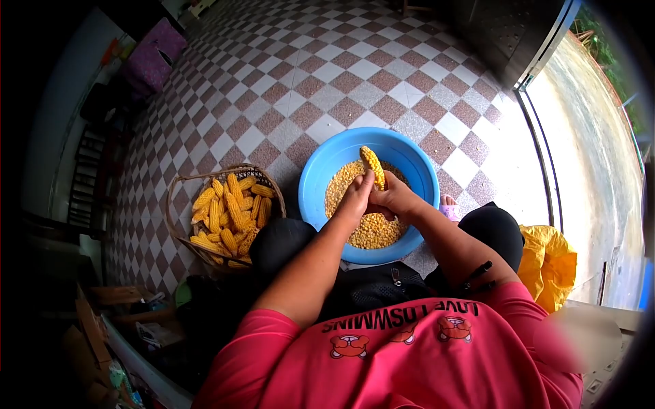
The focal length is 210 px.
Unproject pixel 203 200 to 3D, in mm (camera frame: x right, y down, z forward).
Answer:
(-582, -39, 761)

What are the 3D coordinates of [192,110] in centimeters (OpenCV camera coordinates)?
(-103.8, -70.7, 109.1)

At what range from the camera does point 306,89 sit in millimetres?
949

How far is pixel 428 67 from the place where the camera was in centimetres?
84.7

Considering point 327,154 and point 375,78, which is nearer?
point 327,154

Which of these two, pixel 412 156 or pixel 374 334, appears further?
pixel 412 156

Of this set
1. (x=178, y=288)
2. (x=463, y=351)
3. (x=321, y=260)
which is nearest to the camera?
(x=463, y=351)

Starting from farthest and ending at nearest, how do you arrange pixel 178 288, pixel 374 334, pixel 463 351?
pixel 178 288 > pixel 374 334 > pixel 463 351

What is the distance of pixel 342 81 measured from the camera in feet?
3.01

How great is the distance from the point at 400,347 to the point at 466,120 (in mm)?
992

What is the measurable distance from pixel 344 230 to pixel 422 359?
0.26 meters

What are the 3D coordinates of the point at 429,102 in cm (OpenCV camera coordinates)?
(43.0, -51.1, 83.4)

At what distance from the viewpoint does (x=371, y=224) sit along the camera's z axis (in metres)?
0.72

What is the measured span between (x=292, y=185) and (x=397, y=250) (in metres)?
0.51

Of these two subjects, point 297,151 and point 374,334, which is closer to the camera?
point 374,334

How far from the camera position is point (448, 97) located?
0.82 m

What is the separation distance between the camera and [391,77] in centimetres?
87.8

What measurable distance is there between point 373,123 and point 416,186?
0.35 meters

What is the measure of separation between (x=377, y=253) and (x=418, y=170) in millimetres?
313

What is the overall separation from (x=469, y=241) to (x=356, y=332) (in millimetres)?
226

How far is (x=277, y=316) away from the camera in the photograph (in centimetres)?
25.2

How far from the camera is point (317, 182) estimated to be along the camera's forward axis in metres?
0.74

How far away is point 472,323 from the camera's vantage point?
169mm
